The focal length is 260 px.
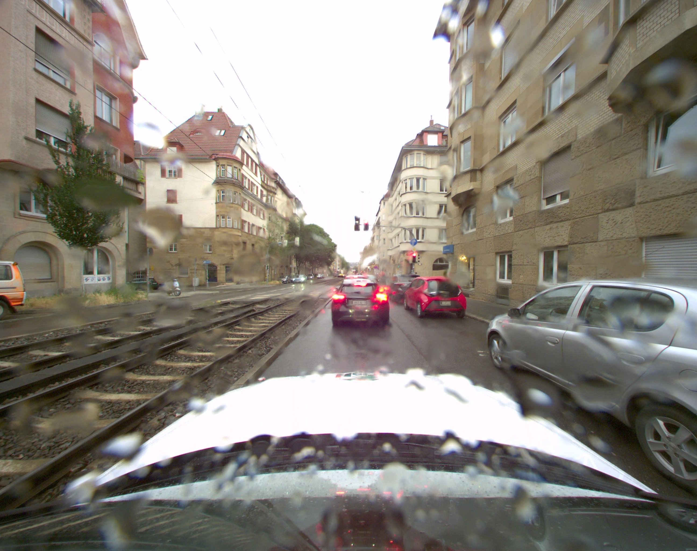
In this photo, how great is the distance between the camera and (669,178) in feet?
18.4

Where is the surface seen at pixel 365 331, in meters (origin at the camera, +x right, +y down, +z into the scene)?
(0.36, 1.66, 7.62)

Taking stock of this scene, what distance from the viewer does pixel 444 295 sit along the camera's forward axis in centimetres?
904

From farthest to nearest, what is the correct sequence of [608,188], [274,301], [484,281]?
[274,301]
[484,281]
[608,188]

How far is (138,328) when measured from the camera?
26.4 feet

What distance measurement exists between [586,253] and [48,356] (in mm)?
13428

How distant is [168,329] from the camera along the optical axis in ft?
24.5

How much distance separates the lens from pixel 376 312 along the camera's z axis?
7.63 meters

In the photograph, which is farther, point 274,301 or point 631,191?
point 274,301

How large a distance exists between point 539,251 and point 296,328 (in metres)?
9.15

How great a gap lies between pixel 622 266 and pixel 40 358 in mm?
13275

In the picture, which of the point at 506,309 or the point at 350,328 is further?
the point at 350,328

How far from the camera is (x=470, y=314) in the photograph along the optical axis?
9.17 m

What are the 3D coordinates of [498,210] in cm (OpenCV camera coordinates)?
(699, -302, 1252)

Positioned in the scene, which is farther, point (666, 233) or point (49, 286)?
point (49, 286)

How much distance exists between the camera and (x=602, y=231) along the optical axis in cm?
715

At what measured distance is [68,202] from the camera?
37.0 ft

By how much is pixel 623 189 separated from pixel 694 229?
1837 mm

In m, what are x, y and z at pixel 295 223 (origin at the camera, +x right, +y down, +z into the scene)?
(-12.76, -10.96, 57.96)

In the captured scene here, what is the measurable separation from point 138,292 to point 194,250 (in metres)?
22.1

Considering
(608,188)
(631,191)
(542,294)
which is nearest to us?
(542,294)

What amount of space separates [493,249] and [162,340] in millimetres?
13407

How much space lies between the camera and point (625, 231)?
21.5ft
